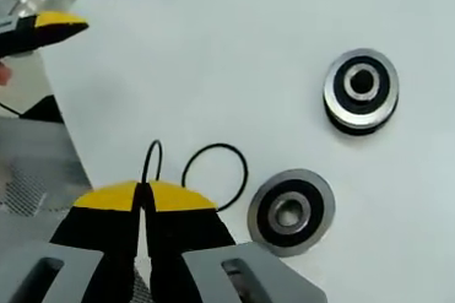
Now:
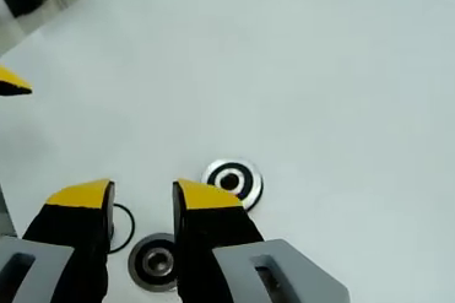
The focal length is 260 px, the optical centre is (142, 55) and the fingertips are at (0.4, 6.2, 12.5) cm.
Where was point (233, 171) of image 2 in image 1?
[365, 66]
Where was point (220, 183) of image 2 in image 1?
[349, 84]
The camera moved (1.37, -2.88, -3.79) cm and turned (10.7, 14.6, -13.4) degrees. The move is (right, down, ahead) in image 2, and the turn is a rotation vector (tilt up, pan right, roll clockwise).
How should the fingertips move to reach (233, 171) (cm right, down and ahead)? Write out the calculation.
In image 1: (365, 66)
Lens distortion: too large to triangulate
Depth by eye ≈ 15.0 cm
Right of the camera ≈ 5.9 cm
Down from the camera ≈ 7.5 cm
From the fingertips = (right, down, depth) - fingertips = (5.9, 7.5, 15.0) - (0.4, 6.2, 12.5) = (5.5, 1.3, 2.5) cm
If I closed now, would that point be between the fingertips? no
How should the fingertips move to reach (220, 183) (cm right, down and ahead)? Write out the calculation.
In image 1: (349, 84)
Lens distortion: too large to triangulate
Depth by eye ≈ 14.8 cm
Right of the camera ≈ 5.0 cm
Down from the camera ≈ 8.3 cm
From the fingertips = (right, down, depth) - fingertips = (5.0, 8.3, 14.8) - (0.4, 6.2, 12.5) = (4.6, 2.1, 2.3) cm
If I closed now, would that point be between the fingertips? no
